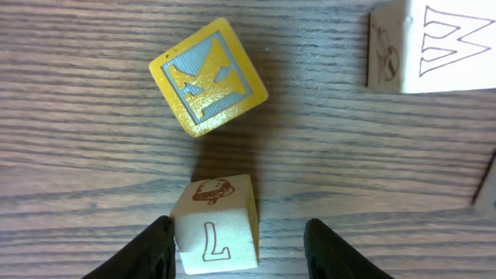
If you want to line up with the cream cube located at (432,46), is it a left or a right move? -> right
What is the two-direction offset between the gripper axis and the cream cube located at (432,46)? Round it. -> right by 6cm, up by 7cm
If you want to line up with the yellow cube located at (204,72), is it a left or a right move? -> left
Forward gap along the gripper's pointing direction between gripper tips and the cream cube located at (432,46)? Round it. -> 1cm
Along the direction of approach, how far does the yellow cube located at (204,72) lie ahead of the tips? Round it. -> 1cm
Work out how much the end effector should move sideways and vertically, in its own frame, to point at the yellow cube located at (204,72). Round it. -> left by 1cm, up by 6cm
